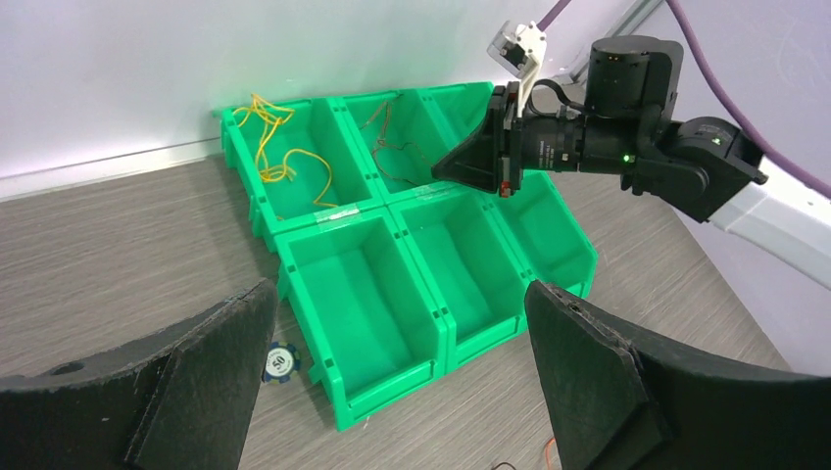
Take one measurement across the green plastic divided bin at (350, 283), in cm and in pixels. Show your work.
Physical size ≈ 18.6 cm
Opposite edges: (315, 225), (401, 397)
Size in pixels = sqrt((401 - 315)^2 + (397 - 225)^2) = 192 px
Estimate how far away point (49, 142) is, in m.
0.396
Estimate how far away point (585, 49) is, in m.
0.805
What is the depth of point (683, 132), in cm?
36.7
